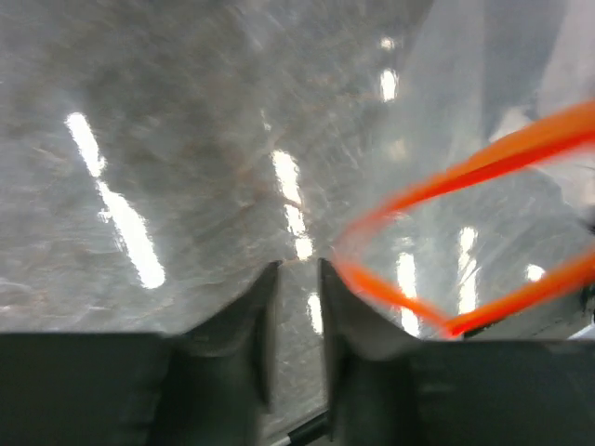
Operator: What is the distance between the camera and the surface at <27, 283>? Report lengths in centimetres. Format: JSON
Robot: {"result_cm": 22.6}
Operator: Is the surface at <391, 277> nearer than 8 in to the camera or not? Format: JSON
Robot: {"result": false}
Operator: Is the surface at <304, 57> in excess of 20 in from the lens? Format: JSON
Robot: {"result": false}
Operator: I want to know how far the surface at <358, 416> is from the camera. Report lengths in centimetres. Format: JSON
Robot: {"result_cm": 6.4}
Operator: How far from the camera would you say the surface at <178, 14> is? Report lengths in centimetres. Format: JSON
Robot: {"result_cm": 20.9}
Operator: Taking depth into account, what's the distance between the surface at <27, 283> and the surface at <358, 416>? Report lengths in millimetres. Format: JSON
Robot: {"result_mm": 244}
